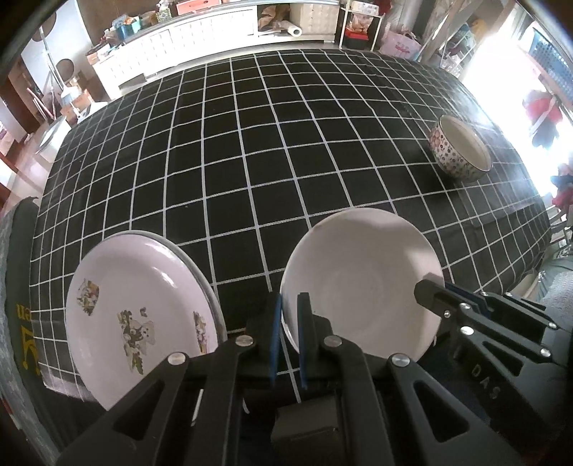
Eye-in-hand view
The 3D distance between the surface at <265, 401> and the surface at <367, 247> comes to 0.15 m.
Between the surface at <251, 134> and the surface at <307, 336>, the one that lies farther from the camera is the surface at <251, 134>.
Of the surface at <236, 134> and the surface at <367, 247>, the more remote from the camera is the surface at <236, 134>.
Relative to the camera, the surface at <248, 386> sits at a depth of 0.06 m.
The distance between the lens and the surface at <265, 401> is 0.15 m.
